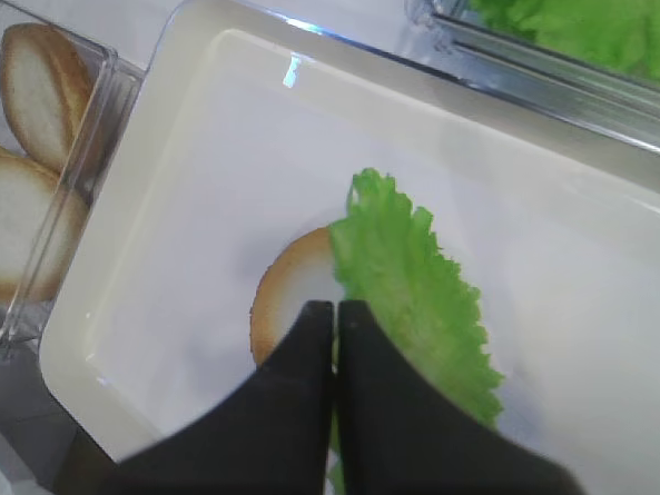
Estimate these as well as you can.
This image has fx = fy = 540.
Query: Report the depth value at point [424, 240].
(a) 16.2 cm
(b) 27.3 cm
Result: a
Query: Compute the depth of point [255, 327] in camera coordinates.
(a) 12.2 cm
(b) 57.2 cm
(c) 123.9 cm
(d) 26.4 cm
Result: d
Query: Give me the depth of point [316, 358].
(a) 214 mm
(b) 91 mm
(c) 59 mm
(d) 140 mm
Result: b
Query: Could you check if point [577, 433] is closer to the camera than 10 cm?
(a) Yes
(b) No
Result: b
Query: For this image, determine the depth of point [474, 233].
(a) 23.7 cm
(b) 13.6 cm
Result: a
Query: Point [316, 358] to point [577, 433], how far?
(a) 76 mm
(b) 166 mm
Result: b
